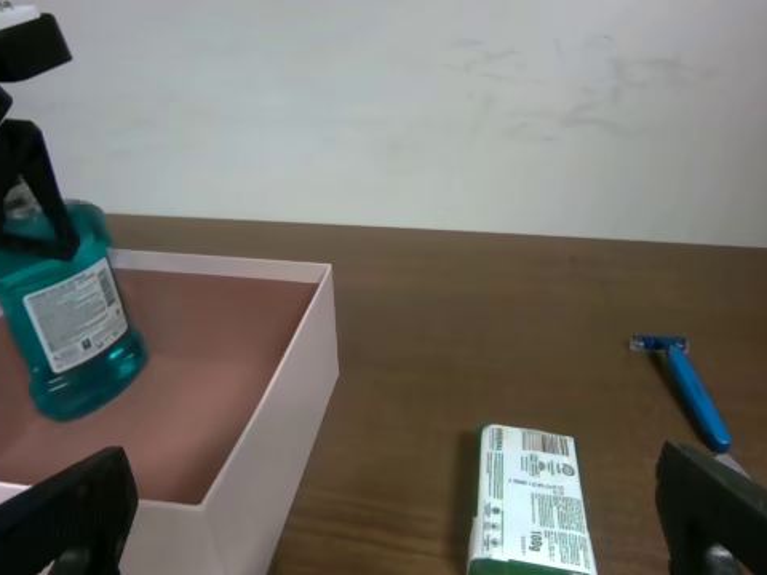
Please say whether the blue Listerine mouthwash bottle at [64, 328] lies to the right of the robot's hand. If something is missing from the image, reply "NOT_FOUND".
No.
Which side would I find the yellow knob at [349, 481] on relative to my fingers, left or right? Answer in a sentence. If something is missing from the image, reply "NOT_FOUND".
NOT_FOUND
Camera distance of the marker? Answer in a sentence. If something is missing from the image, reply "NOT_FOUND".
NOT_FOUND
